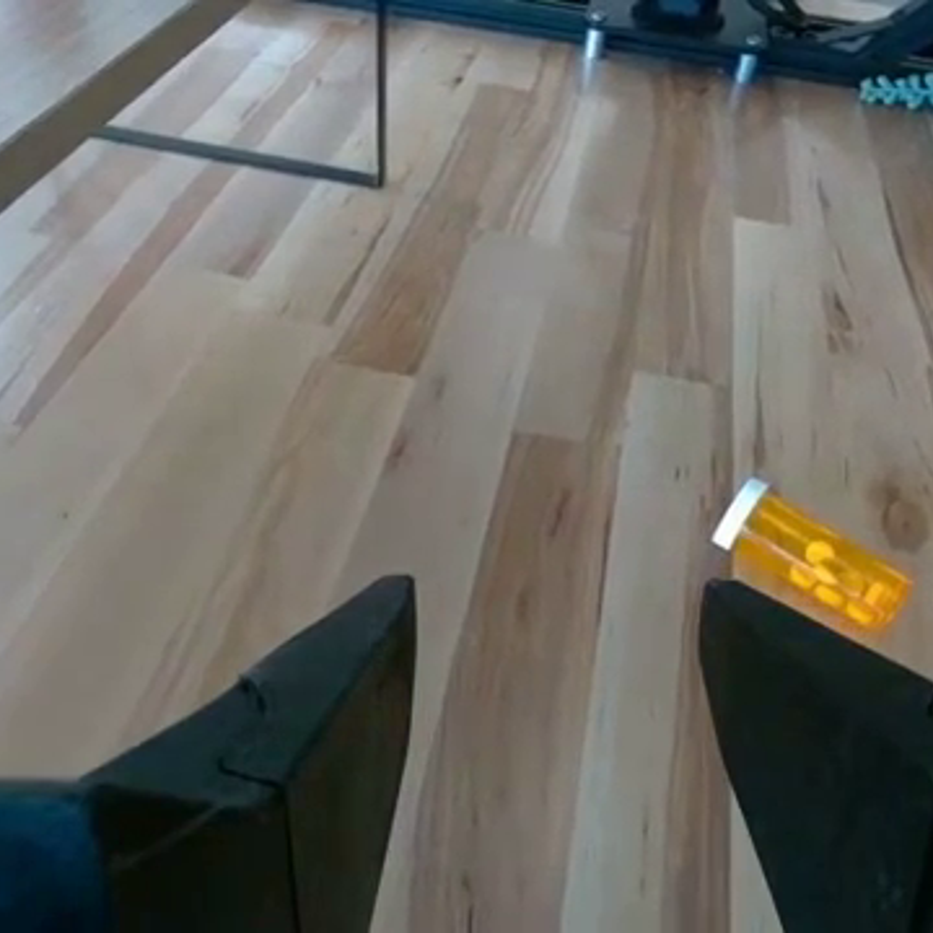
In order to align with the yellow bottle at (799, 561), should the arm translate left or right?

right

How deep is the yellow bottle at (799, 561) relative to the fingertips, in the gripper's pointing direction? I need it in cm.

16.8

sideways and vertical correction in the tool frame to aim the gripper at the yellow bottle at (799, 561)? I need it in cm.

right 9.4 and down 7.3

